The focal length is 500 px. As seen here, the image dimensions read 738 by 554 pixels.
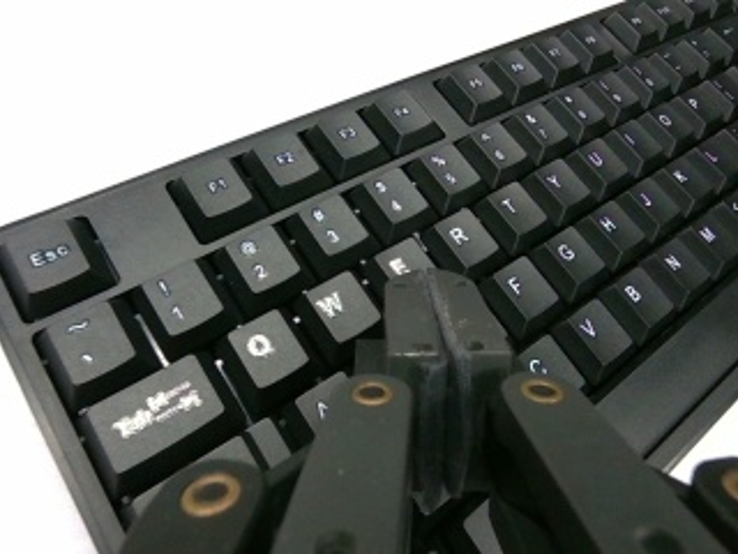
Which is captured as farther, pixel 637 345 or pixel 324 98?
pixel 324 98

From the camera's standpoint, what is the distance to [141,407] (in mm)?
97

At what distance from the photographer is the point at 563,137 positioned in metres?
0.150

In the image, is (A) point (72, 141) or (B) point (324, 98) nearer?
(A) point (72, 141)

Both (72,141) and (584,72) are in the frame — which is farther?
(584,72)

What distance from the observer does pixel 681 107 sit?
6.69 inches

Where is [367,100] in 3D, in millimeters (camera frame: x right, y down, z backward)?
(0, -51, -144)

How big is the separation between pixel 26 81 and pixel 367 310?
12.8 centimetres

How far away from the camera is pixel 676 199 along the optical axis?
150mm

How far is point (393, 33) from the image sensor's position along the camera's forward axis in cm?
19.4

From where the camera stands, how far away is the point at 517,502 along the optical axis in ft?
0.221

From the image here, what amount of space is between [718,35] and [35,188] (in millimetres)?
247

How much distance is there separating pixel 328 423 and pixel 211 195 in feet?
0.244

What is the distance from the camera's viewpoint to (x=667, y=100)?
17.7 centimetres

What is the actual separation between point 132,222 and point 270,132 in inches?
1.64

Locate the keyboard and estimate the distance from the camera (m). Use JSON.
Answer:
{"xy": [589, 231], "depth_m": 0.138}

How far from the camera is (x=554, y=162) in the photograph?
14.5cm

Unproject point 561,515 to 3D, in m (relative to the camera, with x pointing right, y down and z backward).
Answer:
(0.020, 0.025, -0.051)
